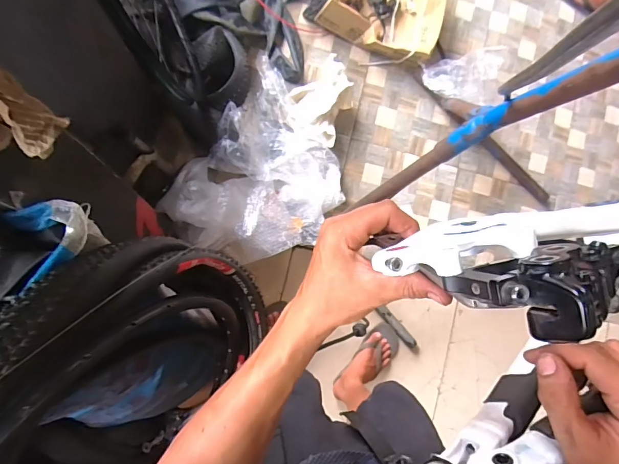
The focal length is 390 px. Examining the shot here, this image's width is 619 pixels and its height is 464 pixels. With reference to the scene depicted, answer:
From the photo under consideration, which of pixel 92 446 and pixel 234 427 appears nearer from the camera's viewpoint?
pixel 234 427

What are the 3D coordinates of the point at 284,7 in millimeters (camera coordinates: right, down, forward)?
(-80, -727, 1246)

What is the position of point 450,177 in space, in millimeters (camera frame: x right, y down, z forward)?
(491, -189, 1339)

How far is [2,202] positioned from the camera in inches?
18.36

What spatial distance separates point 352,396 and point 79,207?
0.919 m

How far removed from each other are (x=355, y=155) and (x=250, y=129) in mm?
366

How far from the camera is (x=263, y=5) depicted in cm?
121.5

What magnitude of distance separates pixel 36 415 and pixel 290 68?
3.735 ft

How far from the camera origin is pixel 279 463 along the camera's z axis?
18.48 inches

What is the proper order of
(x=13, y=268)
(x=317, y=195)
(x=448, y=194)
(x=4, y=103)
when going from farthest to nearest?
1. (x=448, y=194)
2. (x=317, y=195)
3. (x=13, y=268)
4. (x=4, y=103)

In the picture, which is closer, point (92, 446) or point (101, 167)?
point (101, 167)

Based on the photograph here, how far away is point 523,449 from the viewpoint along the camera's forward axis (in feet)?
0.946

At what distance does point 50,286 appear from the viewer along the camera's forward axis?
45.7 cm

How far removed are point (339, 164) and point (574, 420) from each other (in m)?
1.057

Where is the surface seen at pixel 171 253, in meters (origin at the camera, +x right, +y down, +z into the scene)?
(-0.214, 0.033, 0.596)

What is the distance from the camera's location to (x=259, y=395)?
32.8cm

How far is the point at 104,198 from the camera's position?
65.7 cm

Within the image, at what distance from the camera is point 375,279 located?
0.298m

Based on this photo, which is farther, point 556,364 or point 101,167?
point 101,167

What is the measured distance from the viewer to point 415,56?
4.125 ft

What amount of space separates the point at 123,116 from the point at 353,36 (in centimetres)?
78.7

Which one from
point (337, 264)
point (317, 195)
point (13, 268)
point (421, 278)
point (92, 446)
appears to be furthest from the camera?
point (317, 195)

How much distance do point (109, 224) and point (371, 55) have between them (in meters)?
1.020
